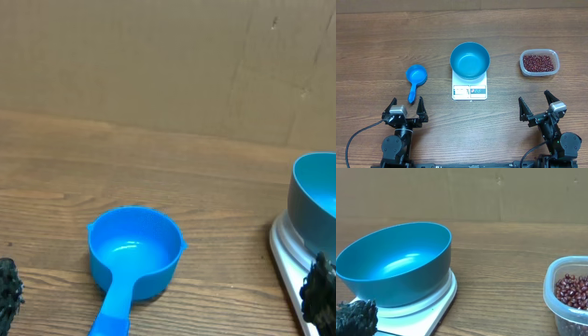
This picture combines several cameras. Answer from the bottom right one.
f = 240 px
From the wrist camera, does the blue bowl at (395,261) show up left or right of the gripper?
left

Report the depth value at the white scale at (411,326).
311 mm

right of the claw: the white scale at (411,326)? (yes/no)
no

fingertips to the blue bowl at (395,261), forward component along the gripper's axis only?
281 mm

